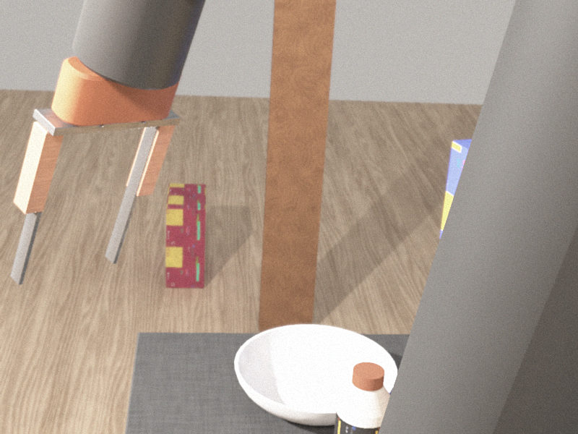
### How far off is the bottle at <363, 401> from whoever took this picture? In inches, please. Reply in plain English.
It's 33.7 in away.

### how far is it the bottle at <363, 401> to the bowl at <305, 369>
In inches, please. Reply in plain English.
About 7.9 in.

### Which one is deeper in the image, point <316, 409> or point <420, 402>? Reply in plain English.
Point <316, 409> is the farther one.

### Estimate the distance that separates point <316, 409> and point <307, 330>. In inches, please. Reply in plain English.
It comes to 4.3 in.

### From where this photo was taken, how far away is point <462, 200>? In inches, please. Reply in plain English.
12.4 in from the camera.

### Pick the farther one: point <433, 375> or point <324, 388>. Reply in plain English.
The more distant is point <324, 388>.

### Depth estimate for the bowl at <305, 369>, please. In inches, please. Reply in plain English.
The camera is 41.4 in from the bowl at <305, 369>.

### what is distance of point <404, 231> to the camera
In inches, please. Reply in plain English.
148.1 in, roughly.

